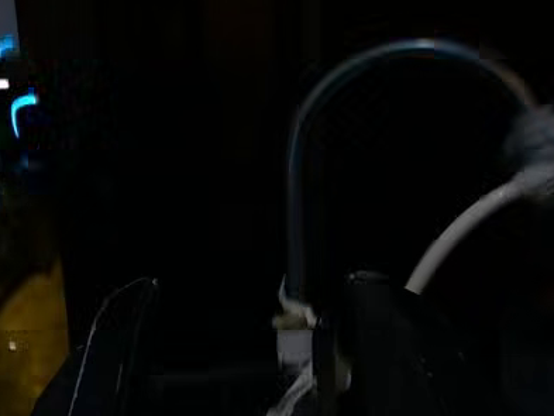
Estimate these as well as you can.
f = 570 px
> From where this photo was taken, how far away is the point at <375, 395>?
89 mm
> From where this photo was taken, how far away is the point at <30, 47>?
402 mm
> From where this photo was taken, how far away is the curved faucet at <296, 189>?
390 mm
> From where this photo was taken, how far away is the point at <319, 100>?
386 mm
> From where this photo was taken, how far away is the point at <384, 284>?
101 mm
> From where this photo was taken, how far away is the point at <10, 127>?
351 mm
